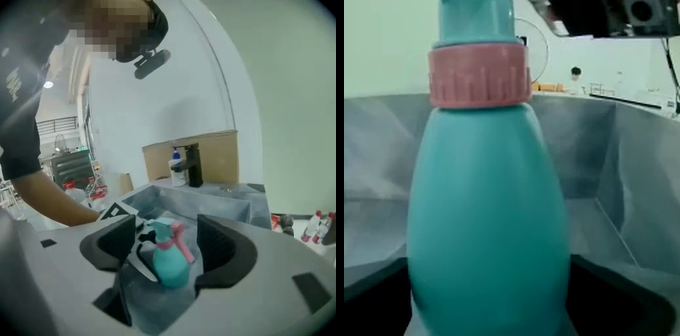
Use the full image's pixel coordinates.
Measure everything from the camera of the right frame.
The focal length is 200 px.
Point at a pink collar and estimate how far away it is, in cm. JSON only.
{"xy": [478, 78], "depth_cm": 5.3}
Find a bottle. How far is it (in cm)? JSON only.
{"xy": [489, 233], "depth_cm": 5.6}
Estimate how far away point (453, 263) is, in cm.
5.9
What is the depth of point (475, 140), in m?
0.056
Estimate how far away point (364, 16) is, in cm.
70.4
